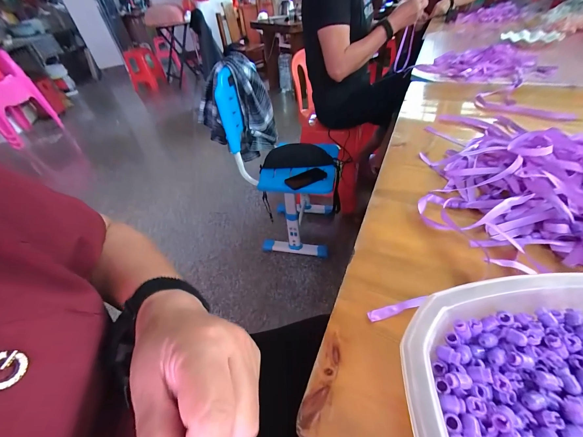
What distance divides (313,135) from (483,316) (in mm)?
1186

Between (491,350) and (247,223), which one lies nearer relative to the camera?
(491,350)

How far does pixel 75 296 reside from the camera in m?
0.20

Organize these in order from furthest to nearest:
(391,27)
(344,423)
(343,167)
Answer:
(343,167) → (391,27) → (344,423)

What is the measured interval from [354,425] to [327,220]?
1.25m

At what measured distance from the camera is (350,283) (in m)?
0.26

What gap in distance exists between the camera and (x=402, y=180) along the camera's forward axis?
377 millimetres

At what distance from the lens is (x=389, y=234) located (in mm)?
310

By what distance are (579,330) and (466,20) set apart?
6.853 feet

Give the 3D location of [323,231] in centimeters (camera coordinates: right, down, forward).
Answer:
(17.6, 7.3, 137.8)

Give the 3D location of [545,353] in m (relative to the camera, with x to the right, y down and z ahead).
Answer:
(0.153, 0.081, 0.152)

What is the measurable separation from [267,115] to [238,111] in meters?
0.12

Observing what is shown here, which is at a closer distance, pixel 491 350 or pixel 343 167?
pixel 491 350

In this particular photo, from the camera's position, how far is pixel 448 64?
808mm

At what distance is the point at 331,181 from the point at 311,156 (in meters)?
0.17

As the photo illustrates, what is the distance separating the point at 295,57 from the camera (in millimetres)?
1716

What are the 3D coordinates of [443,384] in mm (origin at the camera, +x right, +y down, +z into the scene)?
(86, 94, 143)

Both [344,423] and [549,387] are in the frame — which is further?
[344,423]

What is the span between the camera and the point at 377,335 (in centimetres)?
22.2

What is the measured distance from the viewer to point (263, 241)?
135.3 cm

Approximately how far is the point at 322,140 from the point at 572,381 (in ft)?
3.95

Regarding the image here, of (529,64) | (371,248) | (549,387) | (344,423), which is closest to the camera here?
(549,387)

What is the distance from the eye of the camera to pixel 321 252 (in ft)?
4.05
